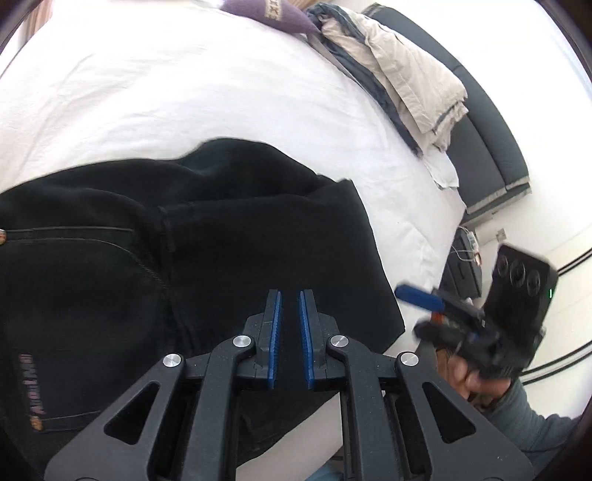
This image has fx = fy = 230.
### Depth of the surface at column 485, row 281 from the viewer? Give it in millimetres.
1220 mm.

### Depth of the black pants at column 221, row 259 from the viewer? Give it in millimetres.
179 mm.

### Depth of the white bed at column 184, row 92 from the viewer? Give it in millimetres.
250 mm.

